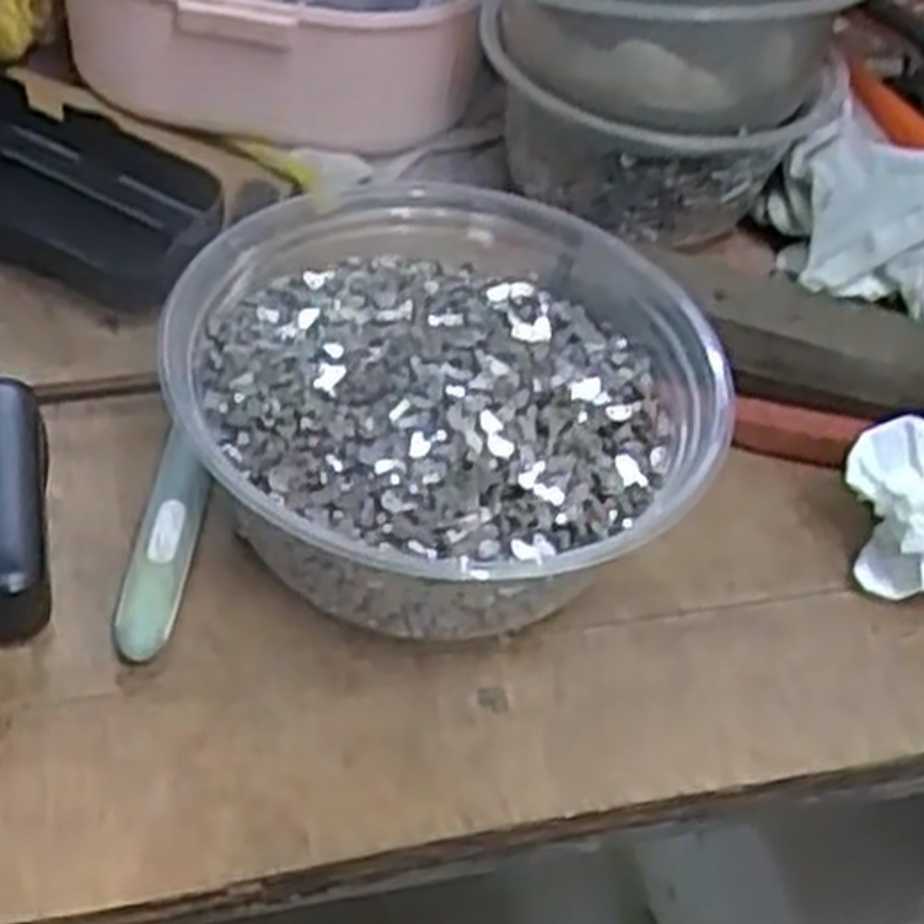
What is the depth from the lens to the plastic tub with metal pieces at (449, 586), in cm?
36.0
